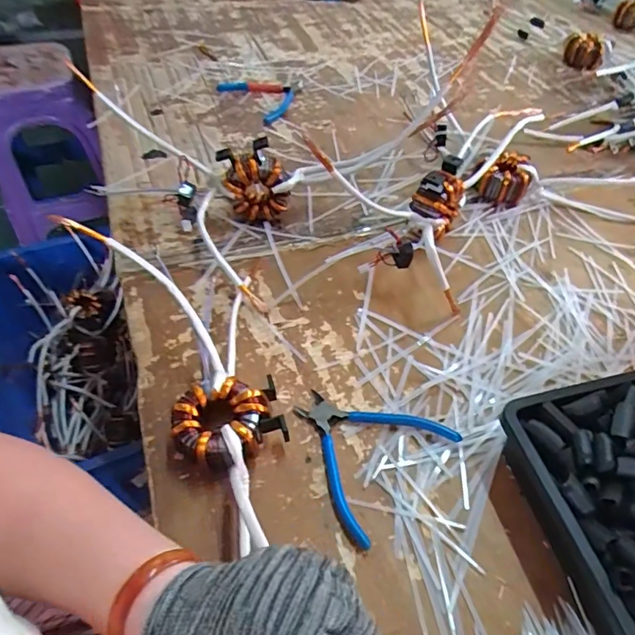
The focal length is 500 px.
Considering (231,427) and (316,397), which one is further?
(316,397)

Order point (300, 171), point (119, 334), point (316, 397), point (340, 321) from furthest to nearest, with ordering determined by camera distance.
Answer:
point (119, 334)
point (300, 171)
point (340, 321)
point (316, 397)

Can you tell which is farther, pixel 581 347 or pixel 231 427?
pixel 581 347

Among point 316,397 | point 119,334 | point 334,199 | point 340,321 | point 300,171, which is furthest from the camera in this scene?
point 119,334

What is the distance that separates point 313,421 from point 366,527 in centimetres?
10.9

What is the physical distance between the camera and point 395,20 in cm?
116.3

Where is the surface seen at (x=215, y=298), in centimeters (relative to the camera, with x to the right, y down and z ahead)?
(-11.3, -2.0, 57.5)

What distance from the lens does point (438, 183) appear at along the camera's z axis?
575 millimetres

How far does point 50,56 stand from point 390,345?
144.3cm

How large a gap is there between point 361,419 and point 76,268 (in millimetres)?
986

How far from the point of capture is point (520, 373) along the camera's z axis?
19.51 inches

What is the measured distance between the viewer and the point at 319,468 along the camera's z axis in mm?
435

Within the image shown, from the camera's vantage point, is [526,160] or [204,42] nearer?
[526,160]

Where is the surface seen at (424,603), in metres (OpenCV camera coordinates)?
(0.082, 0.220, 0.359)

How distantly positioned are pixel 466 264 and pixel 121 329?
81.9 cm

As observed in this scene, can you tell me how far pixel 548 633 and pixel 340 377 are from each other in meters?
0.279

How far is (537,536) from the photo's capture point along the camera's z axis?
0.388m

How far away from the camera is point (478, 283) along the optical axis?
587 mm

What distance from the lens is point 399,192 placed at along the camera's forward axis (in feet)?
2.300

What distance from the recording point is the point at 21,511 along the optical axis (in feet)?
1.052

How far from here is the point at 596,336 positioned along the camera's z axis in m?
0.527

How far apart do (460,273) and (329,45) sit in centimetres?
69.7

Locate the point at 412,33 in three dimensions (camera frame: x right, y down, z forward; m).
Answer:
(0.208, -0.608, 1.108)
